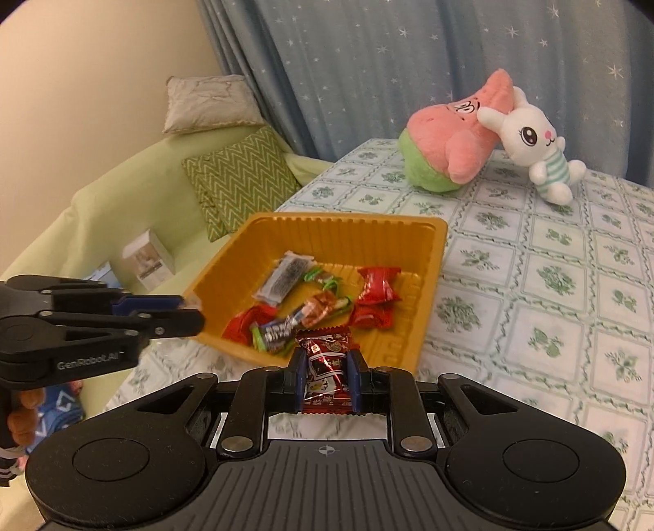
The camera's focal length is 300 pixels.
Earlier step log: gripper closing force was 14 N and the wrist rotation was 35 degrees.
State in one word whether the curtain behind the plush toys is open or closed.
Closed
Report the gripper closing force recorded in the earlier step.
The gripper closing force recorded was 14 N.
How much distance separates the camera from the red foil snack packet at 327,368 (centimetres)? Roughly is fine.
13
depth from camera for the spot at 534,246
Report lengths in centimetres. Roughly is fine.
33
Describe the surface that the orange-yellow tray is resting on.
The tray rests on a table covered with a white cloth that has a green floral grid pattern.
What's the camera depth reading for the spot at 227,225 (centimetres)? Roughly is fine.
116
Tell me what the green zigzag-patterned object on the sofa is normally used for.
It is a cushion, normally used for comfort or support when sitting or lying on a sofa.
The spot at 365,118 — depth (centimetres)? Roughly is fine.
95
